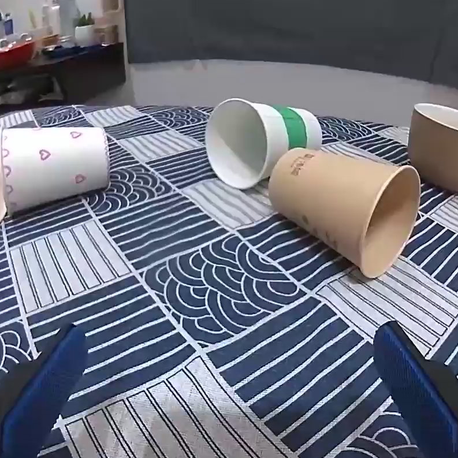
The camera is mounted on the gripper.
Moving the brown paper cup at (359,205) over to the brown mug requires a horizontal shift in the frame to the right.
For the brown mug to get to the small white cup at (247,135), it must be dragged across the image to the left.
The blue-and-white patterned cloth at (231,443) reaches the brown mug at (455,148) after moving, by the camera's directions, 207 millimetres right, 158 millimetres up and 143 millimetres forward.
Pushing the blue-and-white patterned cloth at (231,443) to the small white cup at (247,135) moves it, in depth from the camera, farther
